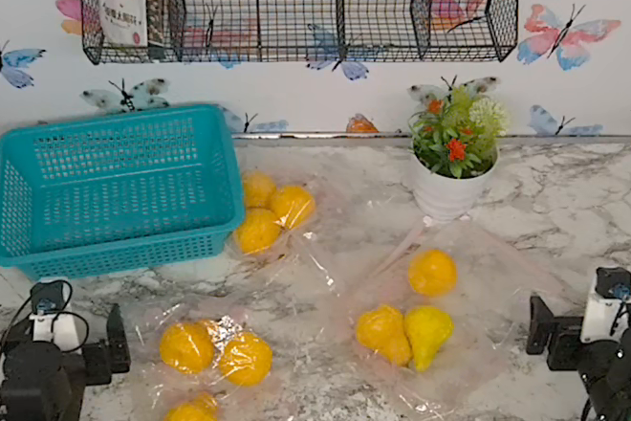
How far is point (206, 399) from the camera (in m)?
0.903
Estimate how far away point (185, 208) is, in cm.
114.1
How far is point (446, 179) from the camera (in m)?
1.026
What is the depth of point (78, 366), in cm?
80.7
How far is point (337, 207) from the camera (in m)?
1.143
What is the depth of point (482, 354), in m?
0.950
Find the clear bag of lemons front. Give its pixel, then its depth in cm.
(206, 373), 90.4 cm
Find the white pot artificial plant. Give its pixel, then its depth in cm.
(456, 147), 101.4 cm
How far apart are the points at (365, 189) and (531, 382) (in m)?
0.390
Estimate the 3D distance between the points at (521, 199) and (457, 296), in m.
0.220
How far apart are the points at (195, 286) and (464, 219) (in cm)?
42.9
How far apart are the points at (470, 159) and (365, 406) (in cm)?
37.3
